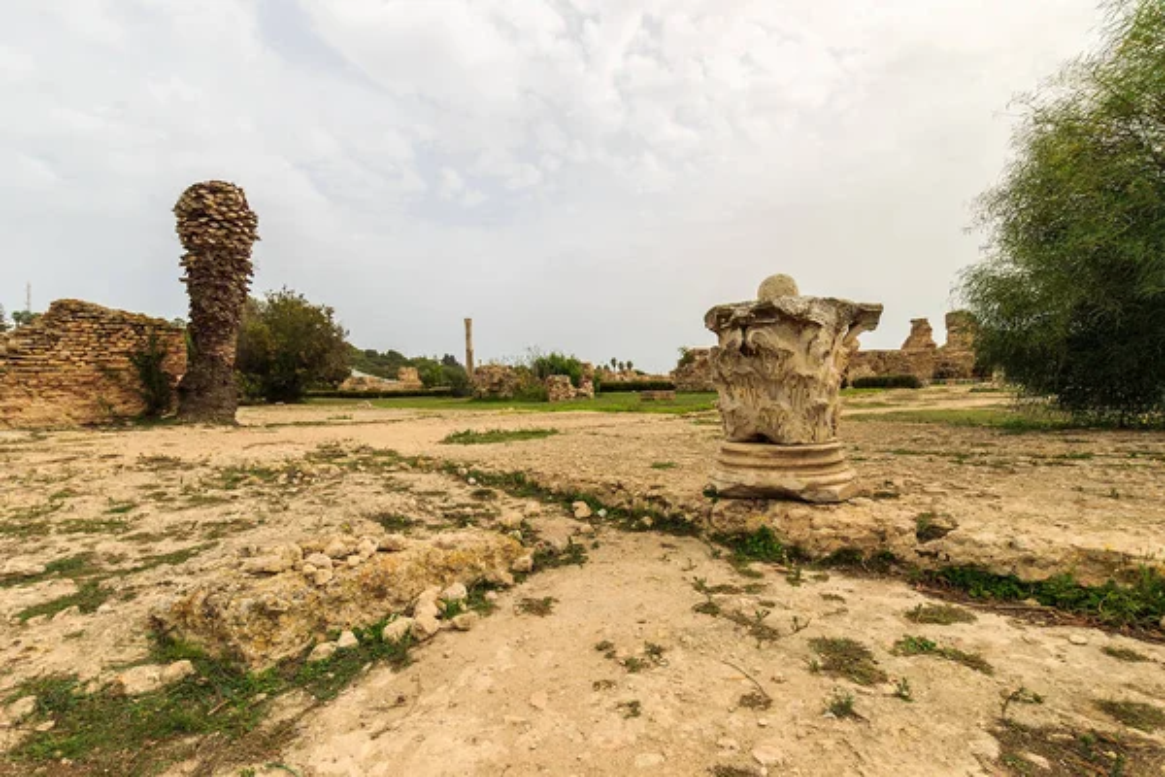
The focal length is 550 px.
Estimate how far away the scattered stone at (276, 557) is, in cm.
267.6
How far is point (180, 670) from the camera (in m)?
2.098
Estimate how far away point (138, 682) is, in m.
2.047
